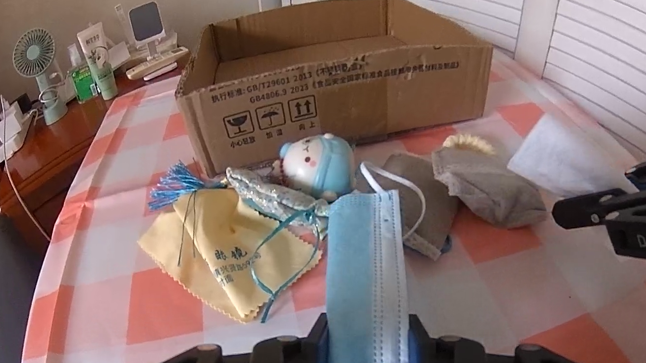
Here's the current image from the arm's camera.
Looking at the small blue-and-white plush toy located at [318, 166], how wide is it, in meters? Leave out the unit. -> 0.046
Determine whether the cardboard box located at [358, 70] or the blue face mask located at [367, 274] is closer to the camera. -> blue face mask
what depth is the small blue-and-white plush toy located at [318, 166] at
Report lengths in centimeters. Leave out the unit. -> 22.5
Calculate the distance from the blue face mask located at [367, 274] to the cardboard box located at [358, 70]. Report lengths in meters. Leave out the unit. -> 0.165
